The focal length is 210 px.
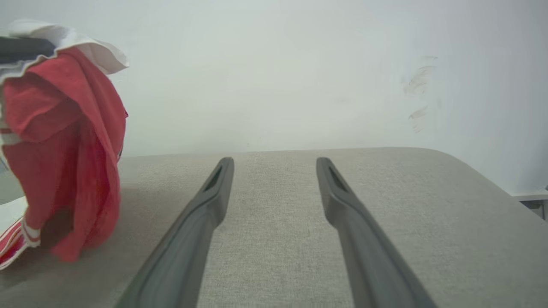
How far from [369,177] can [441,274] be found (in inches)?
6.51

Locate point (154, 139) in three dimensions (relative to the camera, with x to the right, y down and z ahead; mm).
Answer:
(-364, -39, 638)

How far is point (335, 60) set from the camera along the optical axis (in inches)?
20.14

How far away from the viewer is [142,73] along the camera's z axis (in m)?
0.55

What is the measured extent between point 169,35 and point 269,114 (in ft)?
1.04

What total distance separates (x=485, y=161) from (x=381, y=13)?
0.54 m

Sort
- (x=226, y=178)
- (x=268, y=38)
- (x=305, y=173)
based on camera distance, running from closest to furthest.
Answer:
(x=226, y=178) → (x=305, y=173) → (x=268, y=38)

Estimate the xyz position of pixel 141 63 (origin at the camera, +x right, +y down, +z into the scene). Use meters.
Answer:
(-0.348, -0.236, 0.543)

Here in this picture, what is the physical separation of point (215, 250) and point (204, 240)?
18.3 cm

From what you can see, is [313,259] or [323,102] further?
[323,102]

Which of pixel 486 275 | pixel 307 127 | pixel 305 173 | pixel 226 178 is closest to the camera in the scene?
pixel 226 178

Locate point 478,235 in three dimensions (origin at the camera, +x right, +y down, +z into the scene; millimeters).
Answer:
(235, 95, 225)

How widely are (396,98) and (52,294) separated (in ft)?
2.33

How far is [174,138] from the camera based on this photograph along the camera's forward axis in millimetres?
632

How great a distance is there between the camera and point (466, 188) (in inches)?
11.88

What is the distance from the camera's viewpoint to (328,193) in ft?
0.28

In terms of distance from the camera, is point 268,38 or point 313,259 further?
point 268,38

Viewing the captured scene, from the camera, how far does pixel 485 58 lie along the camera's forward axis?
48.2 cm

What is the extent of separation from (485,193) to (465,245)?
134mm

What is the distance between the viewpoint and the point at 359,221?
0.07 m

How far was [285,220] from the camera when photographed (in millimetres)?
263

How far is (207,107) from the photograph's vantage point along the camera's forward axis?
584 mm

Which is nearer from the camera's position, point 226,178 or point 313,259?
point 226,178
